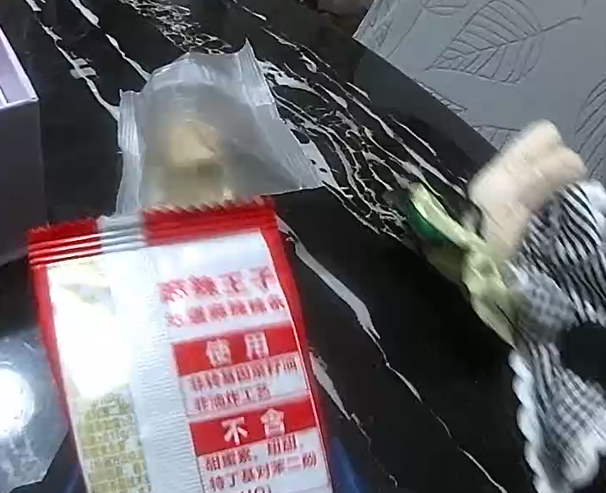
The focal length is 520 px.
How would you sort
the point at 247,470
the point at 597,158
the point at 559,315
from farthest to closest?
the point at 597,158 > the point at 559,315 > the point at 247,470

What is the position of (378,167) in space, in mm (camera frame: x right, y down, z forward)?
(37, -38, 250)

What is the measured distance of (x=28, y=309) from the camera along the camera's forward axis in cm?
14.4

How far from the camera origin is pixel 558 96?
48.0 centimetres

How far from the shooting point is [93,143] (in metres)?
0.205

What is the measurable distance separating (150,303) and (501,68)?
51.6cm

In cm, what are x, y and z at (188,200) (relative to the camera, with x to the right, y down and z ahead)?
(-4.1, -1.7, 18.4)

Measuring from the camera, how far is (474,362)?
0.607 feet

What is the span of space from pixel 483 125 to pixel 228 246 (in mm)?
474

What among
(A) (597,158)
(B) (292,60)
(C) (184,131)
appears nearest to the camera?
(C) (184,131)

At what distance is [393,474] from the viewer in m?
0.144

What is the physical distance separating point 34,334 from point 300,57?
242mm

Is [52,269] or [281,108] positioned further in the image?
[281,108]

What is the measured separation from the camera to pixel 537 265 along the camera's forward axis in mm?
157

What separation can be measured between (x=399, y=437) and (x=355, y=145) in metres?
0.151

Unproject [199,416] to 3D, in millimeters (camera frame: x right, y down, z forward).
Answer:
(-21, 35, 100)

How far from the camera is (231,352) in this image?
10.8cm

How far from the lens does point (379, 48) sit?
0.580 m

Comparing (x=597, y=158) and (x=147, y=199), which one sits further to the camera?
(x=597, y=158)

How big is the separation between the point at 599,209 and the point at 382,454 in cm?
10.9

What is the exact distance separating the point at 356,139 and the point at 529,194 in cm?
11.8

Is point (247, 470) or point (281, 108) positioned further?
point (281, 108)

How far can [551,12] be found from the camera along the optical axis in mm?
474
